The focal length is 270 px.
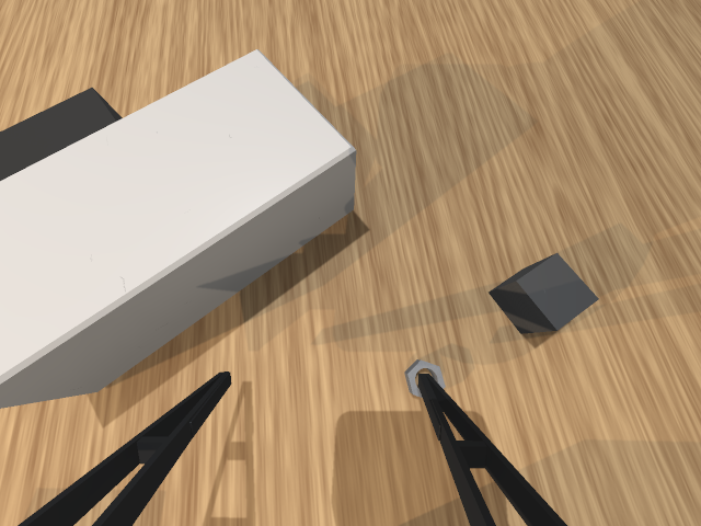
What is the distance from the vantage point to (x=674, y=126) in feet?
0.492

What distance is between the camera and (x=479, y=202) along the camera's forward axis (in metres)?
0.134

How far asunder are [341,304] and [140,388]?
0.086 m

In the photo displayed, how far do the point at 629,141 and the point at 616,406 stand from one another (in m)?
0.137

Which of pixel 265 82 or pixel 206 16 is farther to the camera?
pixel 206 16

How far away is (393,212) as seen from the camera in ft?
0.433

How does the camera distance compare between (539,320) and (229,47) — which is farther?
(229,47)

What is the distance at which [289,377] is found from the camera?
0.109 m

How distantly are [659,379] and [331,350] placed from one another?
13.4 centimetres

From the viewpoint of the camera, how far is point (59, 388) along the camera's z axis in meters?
0.087

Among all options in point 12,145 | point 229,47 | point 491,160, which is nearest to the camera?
point 12,145

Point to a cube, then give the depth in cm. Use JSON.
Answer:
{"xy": [543, 296], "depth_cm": 9.8}

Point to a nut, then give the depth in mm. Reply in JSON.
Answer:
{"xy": [413, 372], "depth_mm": 103}

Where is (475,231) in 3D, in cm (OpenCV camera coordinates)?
(6.0, -1.5, 12.9)

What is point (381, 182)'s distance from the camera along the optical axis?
5.40 inches

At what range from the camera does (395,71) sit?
6.33 inches

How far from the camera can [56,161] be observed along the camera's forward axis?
8.8 centimetres

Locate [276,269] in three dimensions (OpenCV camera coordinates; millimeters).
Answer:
(-34, 3, 123)

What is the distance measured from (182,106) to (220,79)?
17 mm

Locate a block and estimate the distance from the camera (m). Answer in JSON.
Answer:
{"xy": [159, 225], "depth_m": 0.081}
